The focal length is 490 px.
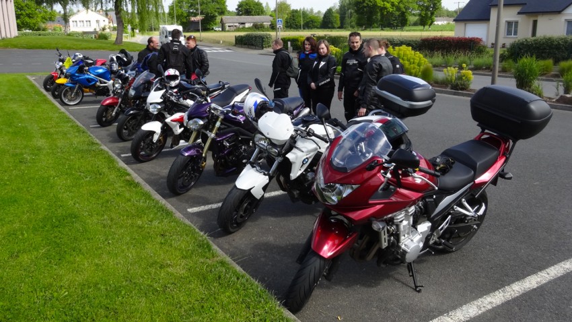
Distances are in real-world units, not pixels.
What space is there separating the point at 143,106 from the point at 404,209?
658cm

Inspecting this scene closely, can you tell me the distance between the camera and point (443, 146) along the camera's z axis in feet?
28.4

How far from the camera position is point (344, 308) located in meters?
3.82

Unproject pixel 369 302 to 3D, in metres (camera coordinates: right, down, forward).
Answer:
(0.67, 1.14, 3.91)

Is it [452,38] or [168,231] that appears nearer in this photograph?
[168,231]

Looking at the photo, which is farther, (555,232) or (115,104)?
(115,104)

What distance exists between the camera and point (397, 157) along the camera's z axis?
3139 millimetres

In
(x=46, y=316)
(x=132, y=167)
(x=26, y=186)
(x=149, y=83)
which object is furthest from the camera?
(x=149, y=83)

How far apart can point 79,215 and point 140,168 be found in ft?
7.96

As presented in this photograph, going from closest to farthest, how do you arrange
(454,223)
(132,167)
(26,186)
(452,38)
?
(454,223) < (26,186) < (132,167) < (452,38)

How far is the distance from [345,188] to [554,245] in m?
2.77

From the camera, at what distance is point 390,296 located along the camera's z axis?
400 cm

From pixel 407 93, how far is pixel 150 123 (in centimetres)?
429

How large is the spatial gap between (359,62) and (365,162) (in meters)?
5.01

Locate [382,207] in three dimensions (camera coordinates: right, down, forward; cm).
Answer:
(69, 33, 349)

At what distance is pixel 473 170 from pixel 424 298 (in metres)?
1.17

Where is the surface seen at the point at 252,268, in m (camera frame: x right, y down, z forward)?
(-0.31, 0.98, 4.46)

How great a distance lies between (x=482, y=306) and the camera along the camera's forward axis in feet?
12.6

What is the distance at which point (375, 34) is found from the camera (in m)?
63.6

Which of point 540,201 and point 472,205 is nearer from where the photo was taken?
point 472,205

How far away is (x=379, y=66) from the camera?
6969 millimetres

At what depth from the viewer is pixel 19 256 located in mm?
4258

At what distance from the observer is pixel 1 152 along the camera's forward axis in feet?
24.6
